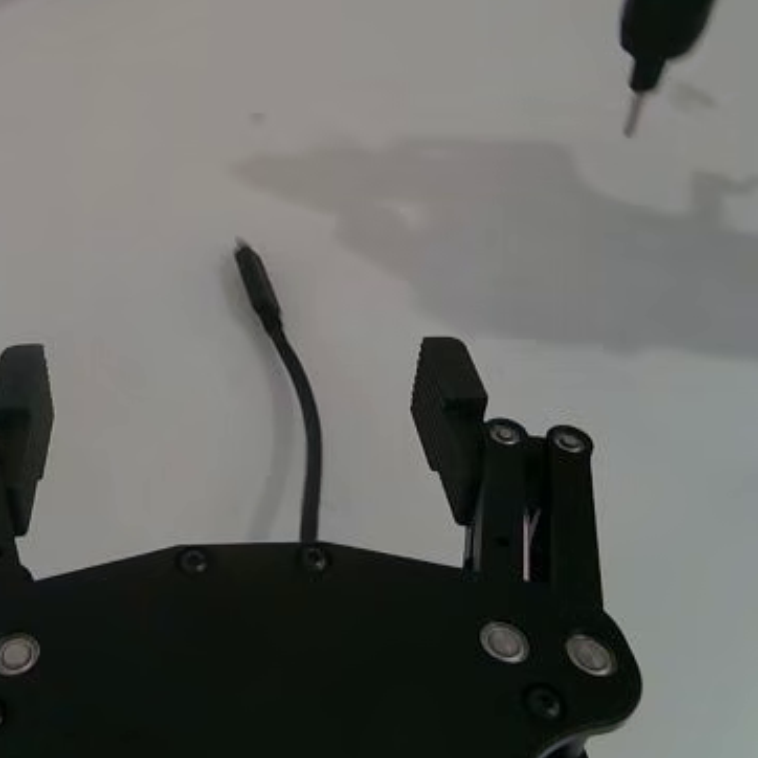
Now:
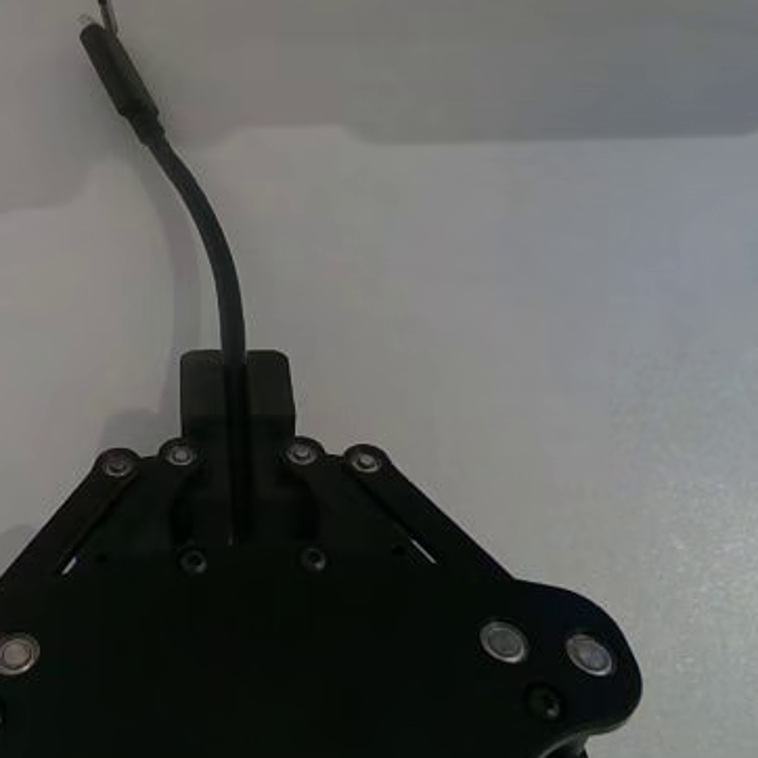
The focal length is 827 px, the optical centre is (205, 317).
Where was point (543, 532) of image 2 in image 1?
hidden
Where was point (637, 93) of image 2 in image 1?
[631, 352]
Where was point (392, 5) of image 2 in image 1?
[449, 267]
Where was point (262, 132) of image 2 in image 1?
[341, 348]
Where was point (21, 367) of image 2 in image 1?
[138, 499]
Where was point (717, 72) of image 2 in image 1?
[694, 344]
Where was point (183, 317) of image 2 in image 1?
[265, 477]
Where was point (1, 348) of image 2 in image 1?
[125, 483]
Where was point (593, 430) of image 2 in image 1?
hidden
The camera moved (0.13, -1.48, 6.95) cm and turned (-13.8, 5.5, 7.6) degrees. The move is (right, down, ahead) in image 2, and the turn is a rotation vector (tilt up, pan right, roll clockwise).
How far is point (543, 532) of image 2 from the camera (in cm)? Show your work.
Match in image 1: hidden, so can't triangulate
Depth ≈ 16.9 cm
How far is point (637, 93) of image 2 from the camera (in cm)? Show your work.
Match in image 1: (631, 352)
Lens distortion: small
Without the rotation = (631, 352) rotated by (13.8, -5.5, -7.6) degrees = (532, 103)
Parallax in x = 532 - 637 = -105 px
Pixels from centre = 532 - 205 = 327 px
Depth = (focal length * move right - pixels from centre * move ahead) / parallax = (827 * 0.13 - 327 * 6.95) / (-105) = (107.51 - 2272.65) / (-105) = -2165.14 / (-105) = 20.6 cm
